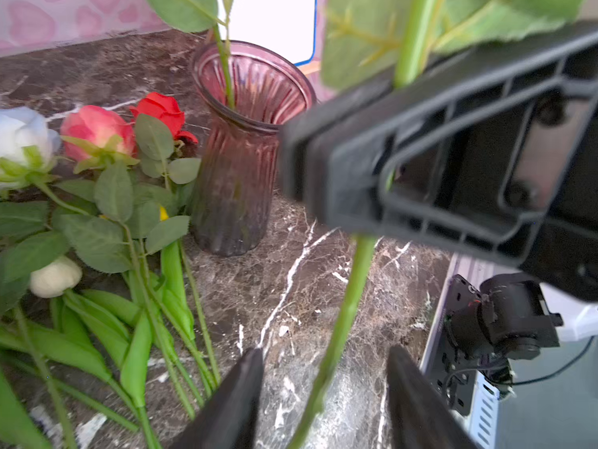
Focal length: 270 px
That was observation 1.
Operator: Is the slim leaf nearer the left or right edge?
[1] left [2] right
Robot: [1] left
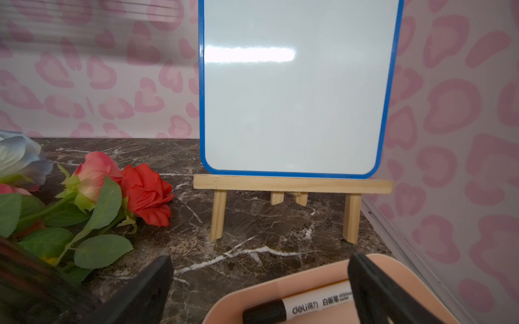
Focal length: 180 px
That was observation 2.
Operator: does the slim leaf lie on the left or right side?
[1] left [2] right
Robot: [1] left
